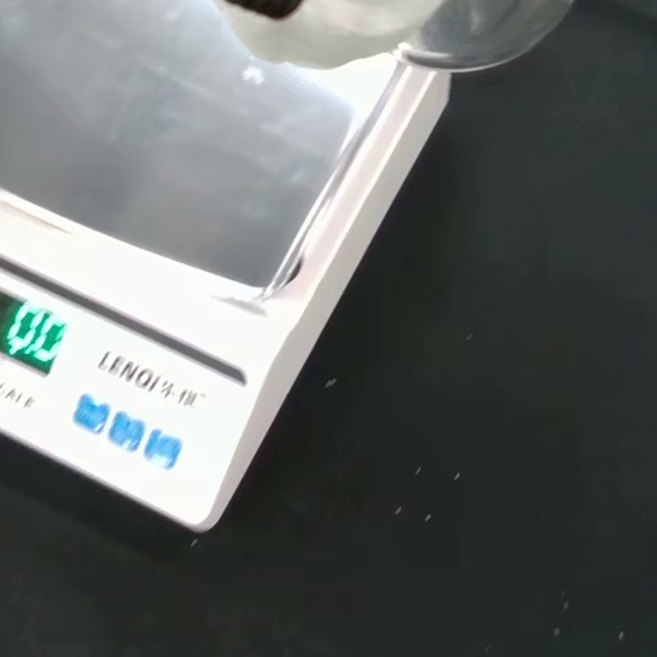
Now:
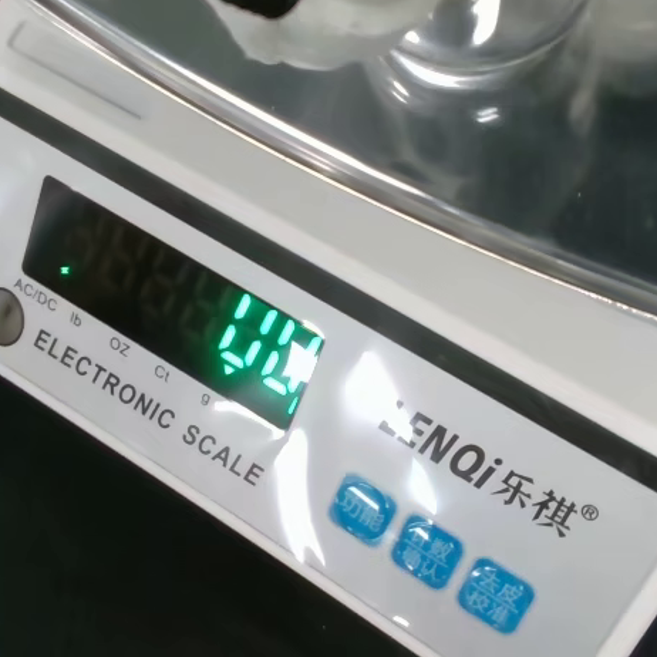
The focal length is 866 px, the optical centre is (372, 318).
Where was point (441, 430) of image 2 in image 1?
[130, 363]
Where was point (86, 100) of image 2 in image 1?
out of view
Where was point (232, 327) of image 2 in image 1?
[16, 324]
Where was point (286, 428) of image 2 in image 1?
[47, 375]
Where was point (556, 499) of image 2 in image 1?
[188, 392]
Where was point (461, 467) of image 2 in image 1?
[140, 382]
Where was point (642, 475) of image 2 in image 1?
[224, 373]
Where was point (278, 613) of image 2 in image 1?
[47, 494]
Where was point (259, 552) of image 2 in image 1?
[36, 462]
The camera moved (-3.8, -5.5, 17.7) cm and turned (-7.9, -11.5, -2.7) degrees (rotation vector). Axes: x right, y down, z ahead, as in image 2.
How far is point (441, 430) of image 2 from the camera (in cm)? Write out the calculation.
Same point in image 1: (130, 363)
Lens distortion: small
With the camera's turn undone = (130, 363) rotated by (7.9, 11.5, 2.7) degrees = (310, 236)
Disparity in y = 236 - 430 = -194 px
Pixels from centre = 236 - 318 = -82 px
Depth = (focal length * move down - pixels from centre * move ahead) / disparity = (866 * (-5.5) - (-82) * 17.7) / (-194) = (-4763 - (-1451.4)) / (-194) = -3311.6 / (-194) = 17.1 cm
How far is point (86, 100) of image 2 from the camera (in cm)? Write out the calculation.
Same point in image 1: out of view, so can't triangulate
Depth by eye ≈ 19.0 cm
